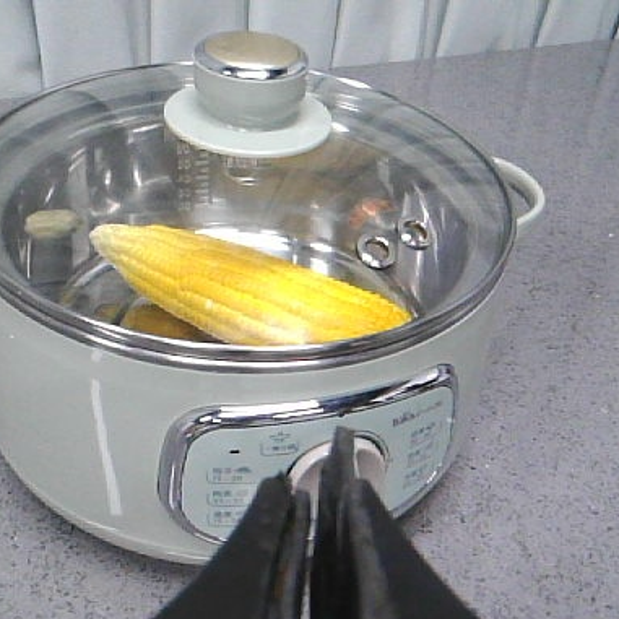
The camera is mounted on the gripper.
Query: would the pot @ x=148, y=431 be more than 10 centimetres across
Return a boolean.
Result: true
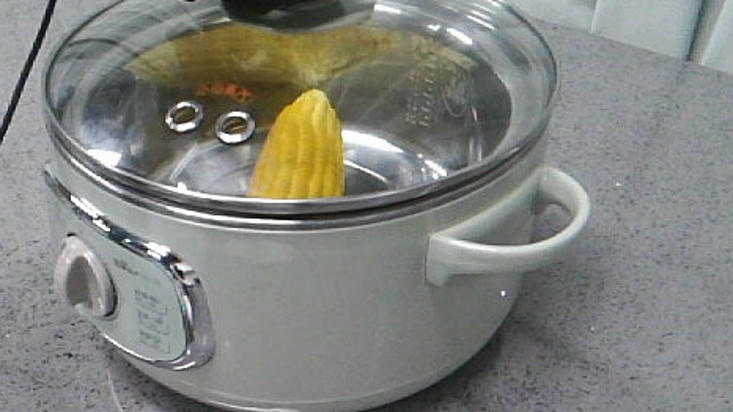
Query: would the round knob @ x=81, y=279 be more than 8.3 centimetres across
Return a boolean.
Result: false
